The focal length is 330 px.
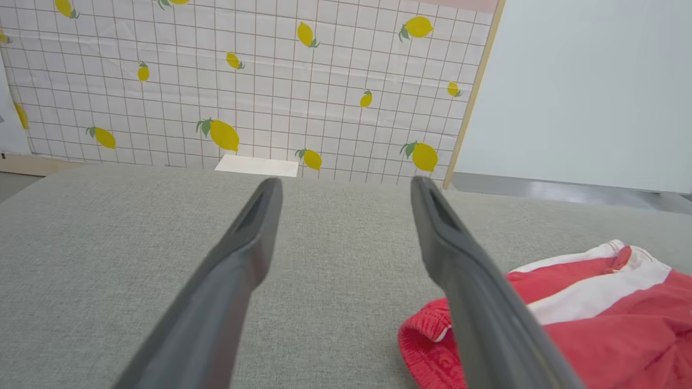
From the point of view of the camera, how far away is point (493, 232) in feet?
1.26

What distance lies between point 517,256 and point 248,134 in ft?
2.48

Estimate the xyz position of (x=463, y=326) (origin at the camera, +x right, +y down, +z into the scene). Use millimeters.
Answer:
(25, 28, 72)

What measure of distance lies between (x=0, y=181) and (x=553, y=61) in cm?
173.2

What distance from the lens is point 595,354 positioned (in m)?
0.22

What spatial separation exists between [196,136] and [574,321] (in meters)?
0.92

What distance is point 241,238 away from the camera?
0.08 m

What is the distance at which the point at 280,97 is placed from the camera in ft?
2.78

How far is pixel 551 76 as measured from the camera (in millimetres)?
1005

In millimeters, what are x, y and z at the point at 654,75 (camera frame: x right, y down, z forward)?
(1015, -388, 1029)

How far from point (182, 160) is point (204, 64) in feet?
0.97

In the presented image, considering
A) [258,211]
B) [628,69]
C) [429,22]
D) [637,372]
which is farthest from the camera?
[628,69]

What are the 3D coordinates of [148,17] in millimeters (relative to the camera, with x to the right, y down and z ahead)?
(-479, -429, 720)

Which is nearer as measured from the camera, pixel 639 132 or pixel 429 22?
pixel 429 22

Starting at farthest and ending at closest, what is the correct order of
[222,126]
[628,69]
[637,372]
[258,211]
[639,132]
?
[639,132] > [628,69] > [222,126] > [637,372] > [258,211]

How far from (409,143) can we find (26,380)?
2.900ft

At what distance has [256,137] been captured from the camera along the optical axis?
90.7 cm

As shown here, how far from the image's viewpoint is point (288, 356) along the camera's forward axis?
223mm

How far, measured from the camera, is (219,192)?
14.98 inches

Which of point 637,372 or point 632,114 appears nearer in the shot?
point 637,372

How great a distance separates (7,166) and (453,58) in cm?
135.0

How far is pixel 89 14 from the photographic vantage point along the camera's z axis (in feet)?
2.31

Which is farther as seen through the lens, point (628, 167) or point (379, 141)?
point (628, 167)
